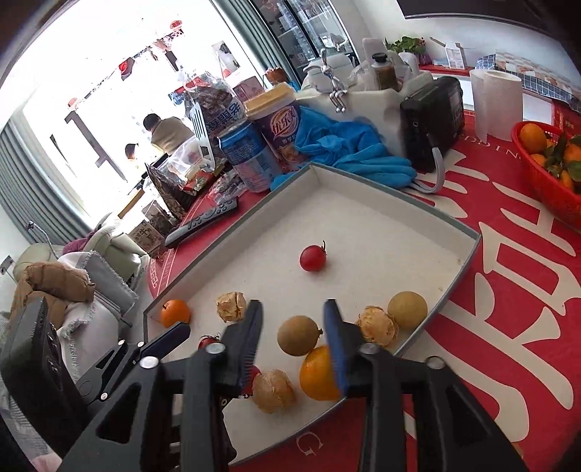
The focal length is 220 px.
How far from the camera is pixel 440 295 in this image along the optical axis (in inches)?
5.17

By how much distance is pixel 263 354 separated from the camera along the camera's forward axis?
163 mm

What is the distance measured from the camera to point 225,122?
1.366ft

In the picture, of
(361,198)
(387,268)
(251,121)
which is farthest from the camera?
(251,121)

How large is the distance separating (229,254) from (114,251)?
4.242 feet

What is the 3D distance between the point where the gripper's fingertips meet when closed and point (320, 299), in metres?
0.050

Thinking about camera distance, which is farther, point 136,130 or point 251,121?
point 136,130

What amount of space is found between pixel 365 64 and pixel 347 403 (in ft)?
1.009

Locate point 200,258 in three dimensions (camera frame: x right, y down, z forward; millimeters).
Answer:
(-104, 11, 238)

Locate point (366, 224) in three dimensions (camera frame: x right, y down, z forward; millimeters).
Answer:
(69, -23, 202)

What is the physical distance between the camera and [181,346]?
0.668ft

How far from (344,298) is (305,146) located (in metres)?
0.207

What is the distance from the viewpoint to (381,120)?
0.202 metres

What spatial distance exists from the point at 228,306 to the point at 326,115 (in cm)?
25.9

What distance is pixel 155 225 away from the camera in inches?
20.67

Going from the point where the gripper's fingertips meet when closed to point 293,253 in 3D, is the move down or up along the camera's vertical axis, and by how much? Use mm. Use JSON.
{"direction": "up", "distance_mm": 32}

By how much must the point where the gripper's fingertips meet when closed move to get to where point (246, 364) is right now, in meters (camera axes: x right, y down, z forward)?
(-0.019, 0.009, -0.051)

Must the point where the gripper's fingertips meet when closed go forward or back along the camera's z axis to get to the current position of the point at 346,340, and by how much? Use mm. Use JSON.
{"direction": "back", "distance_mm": 46}

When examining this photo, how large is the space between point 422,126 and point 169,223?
62.6 centimetres

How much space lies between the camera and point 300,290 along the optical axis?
0.188 meters

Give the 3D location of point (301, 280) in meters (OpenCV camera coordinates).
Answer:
(0.008, 0.028, 0.194)

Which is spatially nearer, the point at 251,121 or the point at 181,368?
the point at 181,368

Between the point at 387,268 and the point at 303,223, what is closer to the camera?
the point at 387,268

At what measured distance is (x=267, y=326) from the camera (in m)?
0.178

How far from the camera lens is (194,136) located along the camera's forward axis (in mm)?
478

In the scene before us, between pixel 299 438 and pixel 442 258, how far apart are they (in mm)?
168

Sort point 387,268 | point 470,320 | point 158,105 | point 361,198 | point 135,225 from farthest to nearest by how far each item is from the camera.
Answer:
point 158,105 > point 135,225 > point 361,198 > point 387,268 > point 470,320
